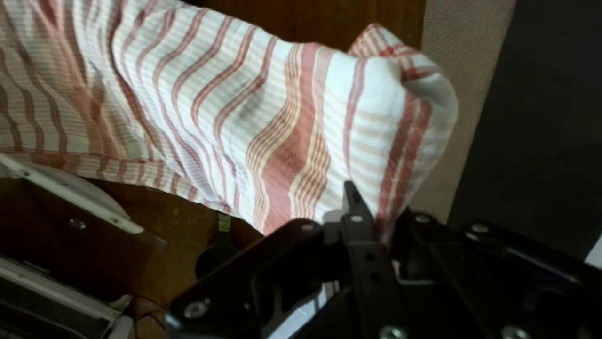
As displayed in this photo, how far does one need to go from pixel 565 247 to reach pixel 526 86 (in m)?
0.736

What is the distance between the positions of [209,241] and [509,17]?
1132 millimetres

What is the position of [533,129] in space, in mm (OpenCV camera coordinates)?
(821, -148, 1231)

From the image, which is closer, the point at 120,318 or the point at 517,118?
the point at 120,318

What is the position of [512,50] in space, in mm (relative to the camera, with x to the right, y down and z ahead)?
(682, -393, 1126)

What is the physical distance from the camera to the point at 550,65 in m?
1.145

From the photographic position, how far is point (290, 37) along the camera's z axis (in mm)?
428

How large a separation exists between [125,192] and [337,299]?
1.567ft

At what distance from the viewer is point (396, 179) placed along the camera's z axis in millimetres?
133

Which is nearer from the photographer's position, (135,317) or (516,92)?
(135,317)

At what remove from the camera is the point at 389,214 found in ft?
0.451

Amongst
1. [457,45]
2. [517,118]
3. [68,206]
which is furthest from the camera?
[517,118]

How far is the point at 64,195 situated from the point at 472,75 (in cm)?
117.7

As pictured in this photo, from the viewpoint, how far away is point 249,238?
52.9 centimetres

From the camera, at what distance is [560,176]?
130.2 cm

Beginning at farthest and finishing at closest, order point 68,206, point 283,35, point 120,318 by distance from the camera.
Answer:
point 120,318 → point 68,206 → point 283,35

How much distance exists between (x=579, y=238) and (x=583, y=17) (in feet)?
2.841

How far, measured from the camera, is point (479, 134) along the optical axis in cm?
123.8

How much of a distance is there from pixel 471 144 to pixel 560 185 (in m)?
0.403

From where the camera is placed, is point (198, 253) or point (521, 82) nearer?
point (198, 253)

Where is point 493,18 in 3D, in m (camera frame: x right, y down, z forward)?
(0.597, -0.478, 1.086)

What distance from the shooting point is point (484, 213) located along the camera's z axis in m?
1.373

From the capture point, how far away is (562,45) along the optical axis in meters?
1.121
